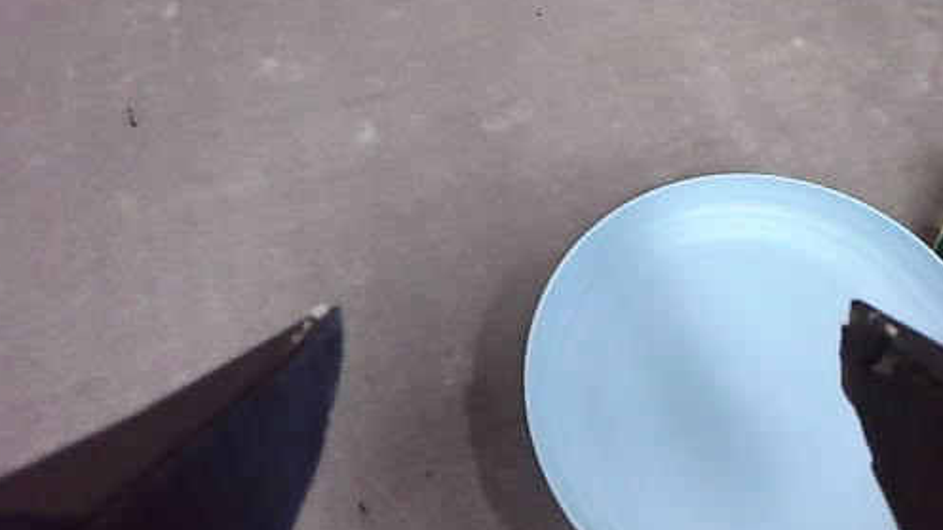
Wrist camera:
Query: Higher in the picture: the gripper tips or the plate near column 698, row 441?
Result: the gripper tips
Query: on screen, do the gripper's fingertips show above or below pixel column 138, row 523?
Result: above
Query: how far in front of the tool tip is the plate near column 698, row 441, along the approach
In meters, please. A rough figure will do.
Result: around 0.19 m
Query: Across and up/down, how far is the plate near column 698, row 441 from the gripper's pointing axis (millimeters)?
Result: right: 45 mm, down: 170 mm
